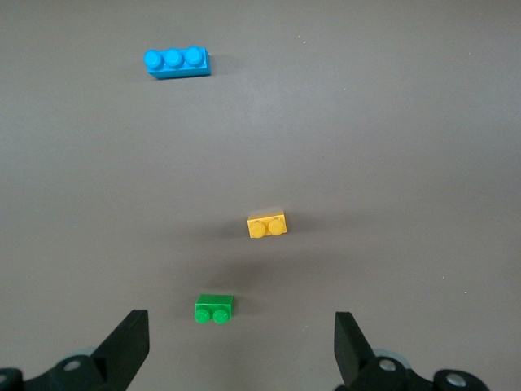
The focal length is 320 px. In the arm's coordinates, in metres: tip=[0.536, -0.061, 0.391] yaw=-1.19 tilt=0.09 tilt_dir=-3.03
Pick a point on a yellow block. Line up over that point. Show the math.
Yellow block: at (263, 226)
Spot straight below the gripper: (262, 195)
Offset right in the picture ≈ 0.002 m
Offset up in the picture ≈ -0.042 m
Picture right, in the arm's axes = (cos(yaw), sin(yaw)) = (cos(-1.19), sin(-1.19)) = (0.372, -0.928)
Picture up, in the arm's axes = (-sin(yaw), cos(yaw)) = (0.928, 0.372)
Move = offset right · picture right + offset up · picture up = 0.002 · (0.372, -0.928) + (-0.042) · (0.928, 0.372) = (-0.038, -0.017) m
Goal = tip + move = (0.536, -0.061) + (-0.038, -0.017) = (0.498, -0.078) m
Distance to move = √((-0.038)² + (-0.017)²) = 0.042 m
Lined up before moving (within 0.02 m)? 0.042 ≥ 0.02, so no
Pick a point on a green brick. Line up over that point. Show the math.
Green brick: at (216, 307)
Spot straight below the gripper: (262, 195)
Offset right in the picture ≈ -0.083 m
Offset up in the picture ≈ -0.189 m
Picture right, in the arm's axes = (cos(yaw), sin(yaw)) = (cos(-1.19), sin(-1.19)) = (0.372, -0.928)
Picture up, in the arm's axes = (-sin(yaw), cos(yaw)) = (0.928, 0.372)
Move = offset right · picture right + offset up · picture up = -0.083 · (0.372, -0.928) + (-0.189) · (0.928, 0.372) = (-0.206, 0.007) m
Goal = tip + move = (0.536, -0.061) + (-0.206, 0.007) = (0.330, -0.054) m
Distance to move = √((-0.206)² + 0.007²) = 0.206 m
Lined up before moving (within 0.02 m)? 0.206 ≥ 0.02, so no
